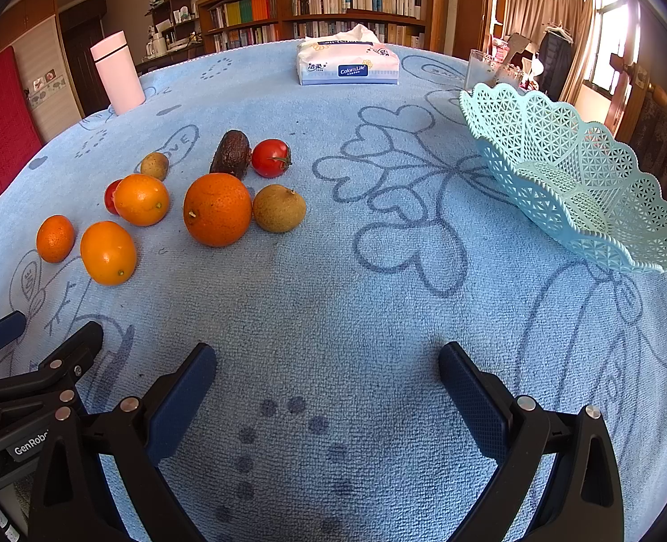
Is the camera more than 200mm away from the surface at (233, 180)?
no

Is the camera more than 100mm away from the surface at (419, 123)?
yes

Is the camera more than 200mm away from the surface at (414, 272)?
no

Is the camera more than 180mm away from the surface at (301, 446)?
no

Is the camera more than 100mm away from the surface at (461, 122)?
yes

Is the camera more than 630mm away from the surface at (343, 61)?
no

